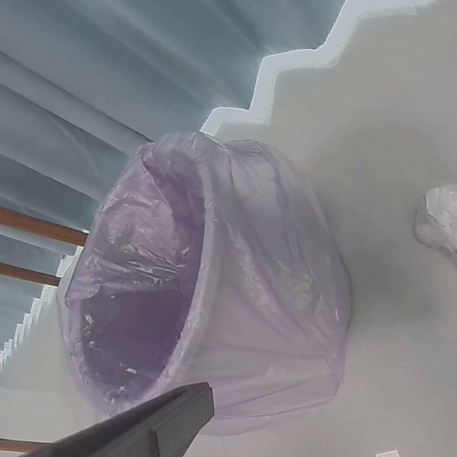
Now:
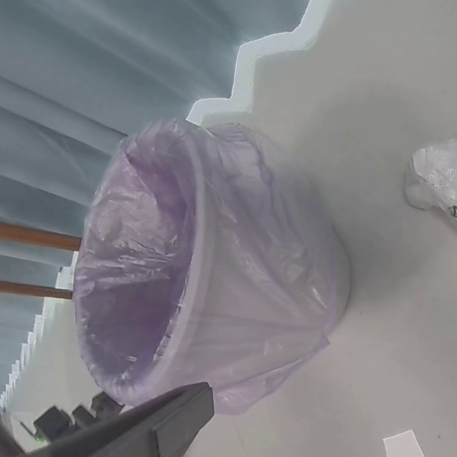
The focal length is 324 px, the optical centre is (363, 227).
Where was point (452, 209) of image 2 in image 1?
out of view
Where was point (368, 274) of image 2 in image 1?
[370, 303]
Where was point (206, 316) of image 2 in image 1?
[208, 345]
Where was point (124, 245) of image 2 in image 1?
[134, 251]
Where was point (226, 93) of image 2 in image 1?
[246, 104]
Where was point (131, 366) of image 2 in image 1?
[129, 380]
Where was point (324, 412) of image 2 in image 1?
[313, 435]
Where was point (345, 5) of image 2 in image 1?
[372, 28]
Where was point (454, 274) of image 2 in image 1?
[456, 313]
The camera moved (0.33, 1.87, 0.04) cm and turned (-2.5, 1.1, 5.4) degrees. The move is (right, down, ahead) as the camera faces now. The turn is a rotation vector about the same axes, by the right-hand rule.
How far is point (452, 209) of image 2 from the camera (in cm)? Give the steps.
Same point in image 1: out of view, so can't triangulate
Depth by eye ~ 30.9 cm
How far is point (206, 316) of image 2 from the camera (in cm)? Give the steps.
Same point in image 1: (208, 345)
Lens distortion: too large to triangulate
Depth by eye ~ 17.9 cm
